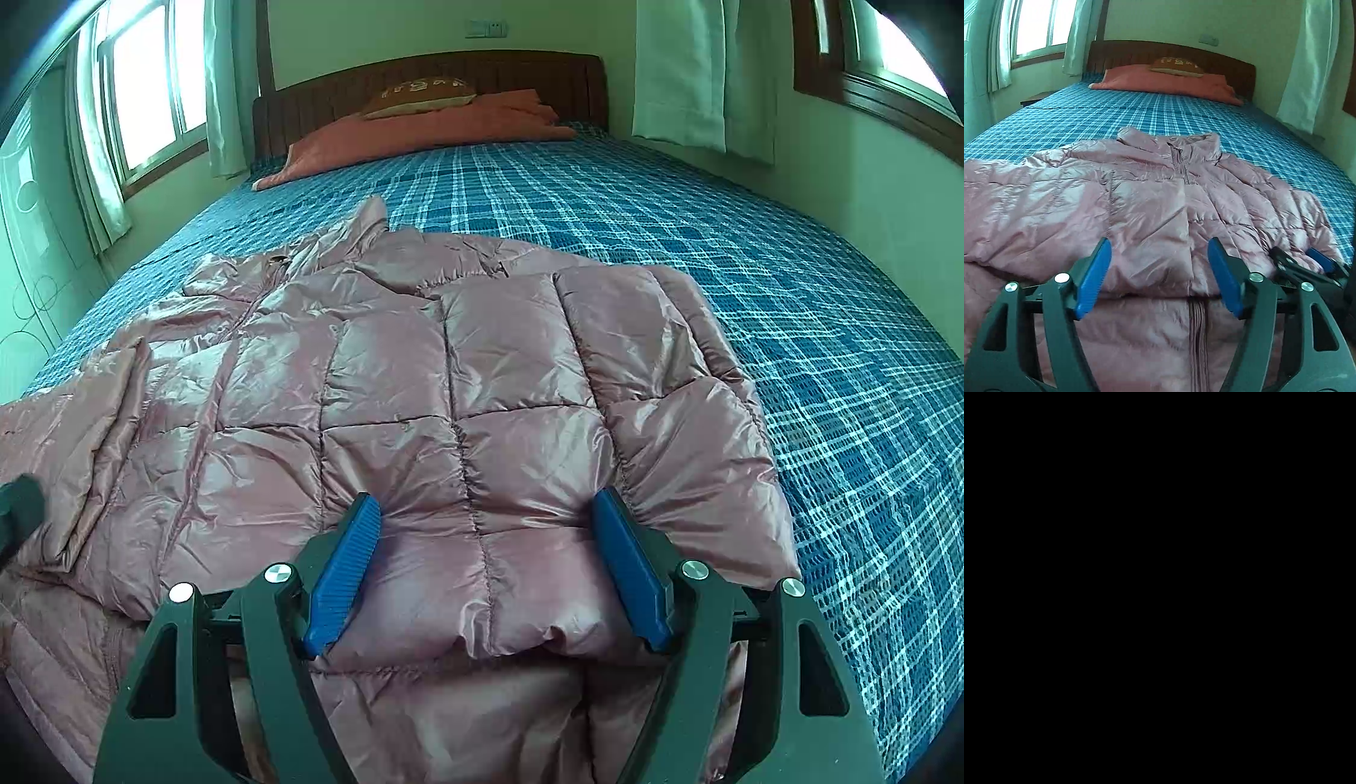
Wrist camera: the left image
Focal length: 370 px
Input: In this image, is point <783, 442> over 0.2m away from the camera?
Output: nope
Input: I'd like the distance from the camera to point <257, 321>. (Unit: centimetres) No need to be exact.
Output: Somewhere near 19cm.
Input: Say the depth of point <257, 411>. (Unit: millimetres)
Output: Somewhere near 132mm.
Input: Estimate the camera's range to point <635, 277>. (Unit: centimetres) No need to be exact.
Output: 17cm.
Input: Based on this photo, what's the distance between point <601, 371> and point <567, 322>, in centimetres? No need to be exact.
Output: 3cm or so.
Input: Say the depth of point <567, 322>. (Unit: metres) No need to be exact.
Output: 0.16m from the camera.
